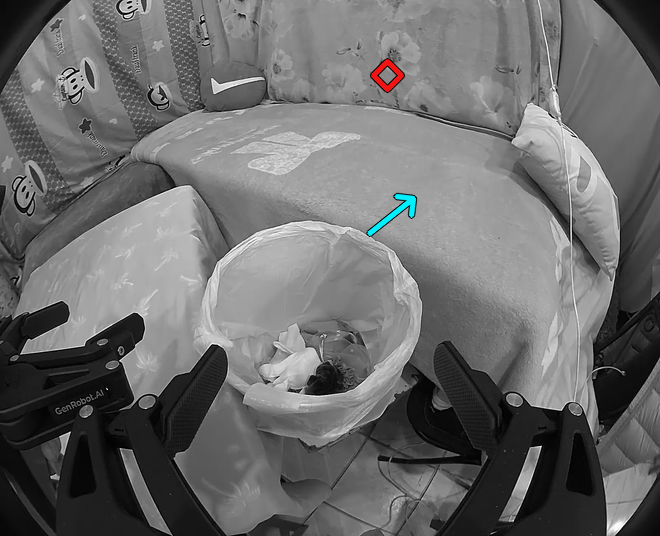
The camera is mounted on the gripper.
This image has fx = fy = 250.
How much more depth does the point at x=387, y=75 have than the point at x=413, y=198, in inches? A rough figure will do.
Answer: around 13 inches
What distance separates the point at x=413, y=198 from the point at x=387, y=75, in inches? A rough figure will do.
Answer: around 27 inches
